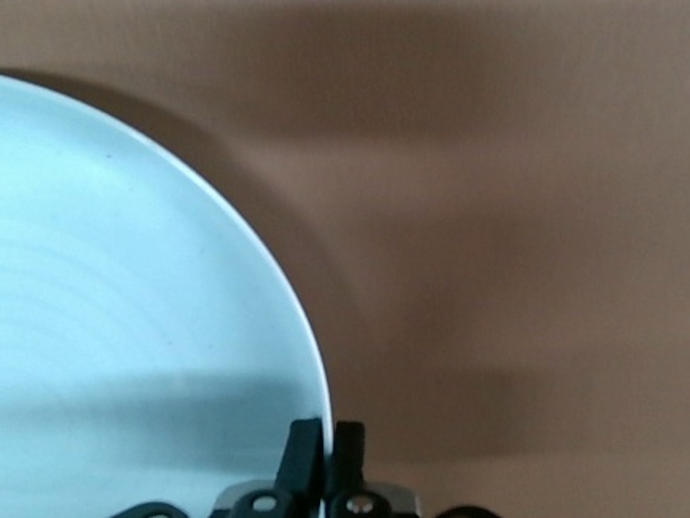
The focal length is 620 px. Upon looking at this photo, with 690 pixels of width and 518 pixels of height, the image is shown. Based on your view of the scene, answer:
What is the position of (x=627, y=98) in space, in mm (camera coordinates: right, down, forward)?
(66, -37, 139)

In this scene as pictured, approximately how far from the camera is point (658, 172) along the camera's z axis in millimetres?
145

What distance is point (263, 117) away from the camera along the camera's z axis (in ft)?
0.474

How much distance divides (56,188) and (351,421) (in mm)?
96

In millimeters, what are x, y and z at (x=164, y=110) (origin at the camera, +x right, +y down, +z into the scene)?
(-42, -35, 145)

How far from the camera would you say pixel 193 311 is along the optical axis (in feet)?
0.519

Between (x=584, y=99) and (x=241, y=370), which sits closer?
(x=584, y=99)

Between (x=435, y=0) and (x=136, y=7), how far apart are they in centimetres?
6.7

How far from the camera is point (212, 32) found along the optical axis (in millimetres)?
138

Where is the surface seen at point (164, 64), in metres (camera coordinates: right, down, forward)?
(-0.041, -0.045, 0.141)

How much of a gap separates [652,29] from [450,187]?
0.189 feet

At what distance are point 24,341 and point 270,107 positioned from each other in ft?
0.295

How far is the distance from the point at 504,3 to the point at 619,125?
39mm

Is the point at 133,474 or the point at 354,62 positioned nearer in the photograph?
the point at 354,62

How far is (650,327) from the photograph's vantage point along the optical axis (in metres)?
0.159

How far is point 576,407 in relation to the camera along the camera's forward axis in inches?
6.64

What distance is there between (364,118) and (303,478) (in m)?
0.081

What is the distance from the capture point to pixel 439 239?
0.153m

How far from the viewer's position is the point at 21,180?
5.77 inches

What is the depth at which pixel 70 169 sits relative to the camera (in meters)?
0.145

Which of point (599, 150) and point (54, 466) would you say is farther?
point (54, 466)
